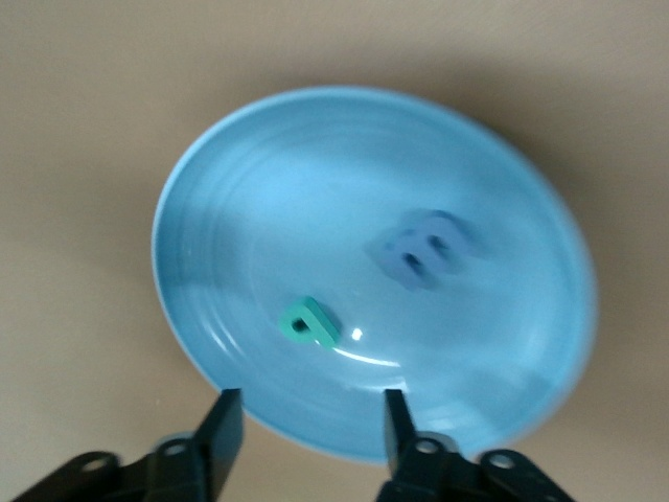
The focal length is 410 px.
Q1. Please find the distance between the blue plate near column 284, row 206 and the gripper's fingertips. No need to be exact.
A1. I'd put it at 9 centimeters.

